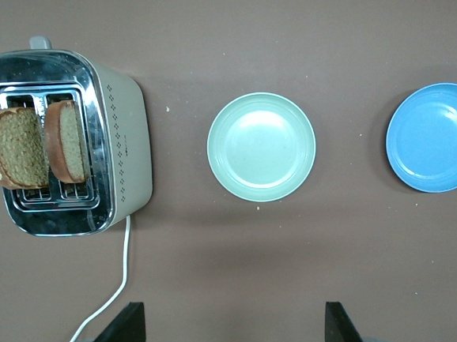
Operator: Measure how far the mint-green plate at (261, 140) is from the gripper's fingertips.
a: 773 millimeters b: 442 millimeters
Robot: b: 442 millimeters
Operator: What left/right and up/down correction puts the bread slice at (24, 166) dead ahead of the jaws?
a: 293 millimeters right, 76 millimeters down b: 293 millimeters right, 76 millimeters up c: 293 millimeters left, 76 millimeters up d: 293 millimeters left, 76 millimeters down
Robot: c: 293 millimeters left, 76 millimeters up
Operator: Homework: in the wrist camera image, how far above or below the gripper axis is the toaster?
a: 192 millimeters down b: 192 millimeters up
Robot: b: 192 millimeters up
Operator: Is the toaster on the gripper's right or left side?
a: left b: right
Robot: a: left
